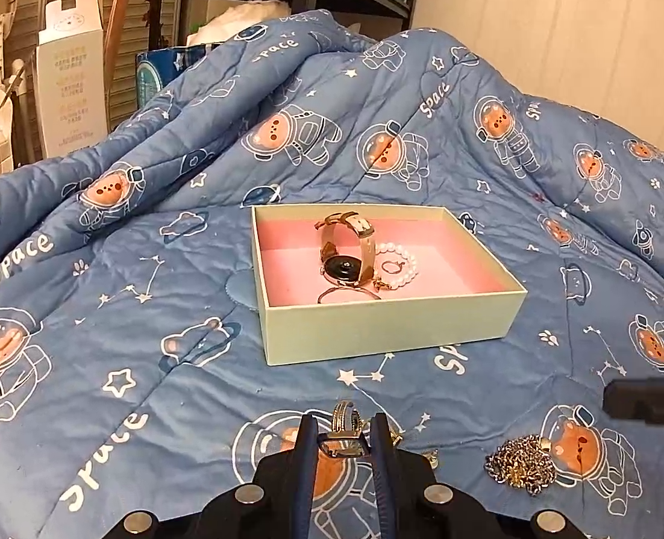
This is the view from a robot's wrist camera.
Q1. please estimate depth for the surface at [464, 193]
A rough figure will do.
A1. 49cm

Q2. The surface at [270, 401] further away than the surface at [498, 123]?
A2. no

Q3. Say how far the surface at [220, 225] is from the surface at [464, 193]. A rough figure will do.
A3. 33cm

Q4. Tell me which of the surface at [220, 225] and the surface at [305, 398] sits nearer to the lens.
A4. the surface at [305, 398]

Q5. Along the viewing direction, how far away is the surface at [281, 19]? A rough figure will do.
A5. 51cm

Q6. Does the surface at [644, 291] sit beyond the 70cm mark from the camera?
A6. no

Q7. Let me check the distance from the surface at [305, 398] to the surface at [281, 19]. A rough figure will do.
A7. 59cm

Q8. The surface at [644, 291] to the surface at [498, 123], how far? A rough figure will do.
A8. 32cm

